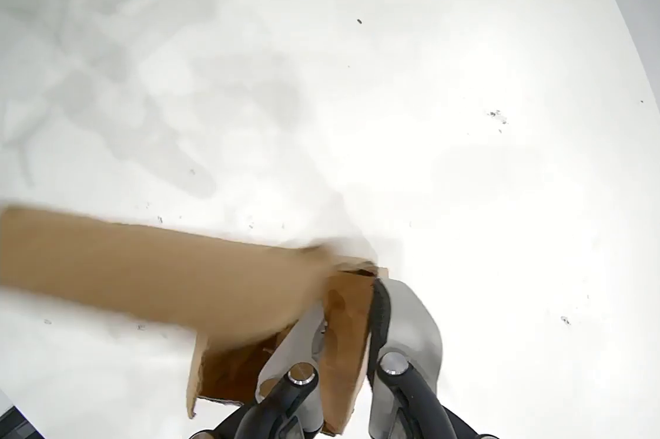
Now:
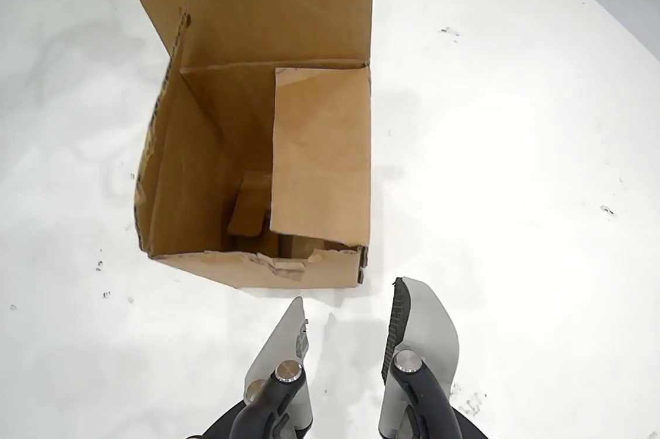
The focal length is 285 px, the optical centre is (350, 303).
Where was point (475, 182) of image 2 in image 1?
[473, 280]
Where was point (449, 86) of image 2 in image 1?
[480, 181]
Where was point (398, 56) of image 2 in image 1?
[442, 136]
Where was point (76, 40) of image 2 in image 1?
[79, 19]
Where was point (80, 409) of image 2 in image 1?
[124, 409]
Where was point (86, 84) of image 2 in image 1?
[97, 90]
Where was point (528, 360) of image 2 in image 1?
[468, 414]
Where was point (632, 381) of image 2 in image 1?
[535, 435]
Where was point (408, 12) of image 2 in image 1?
[466, 80]
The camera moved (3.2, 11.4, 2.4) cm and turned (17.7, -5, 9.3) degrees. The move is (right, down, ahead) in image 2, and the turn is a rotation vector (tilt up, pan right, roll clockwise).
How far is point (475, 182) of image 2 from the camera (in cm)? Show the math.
In image 1: (473, 280)
Lens distortion: too large to triangulate
Estimated depth ≈ 18.6 cm
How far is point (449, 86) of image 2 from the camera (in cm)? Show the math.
In image 1: (480, 181)
Lens distortion: too large to triangulate
Estimated depth ≈ 19.0 cm
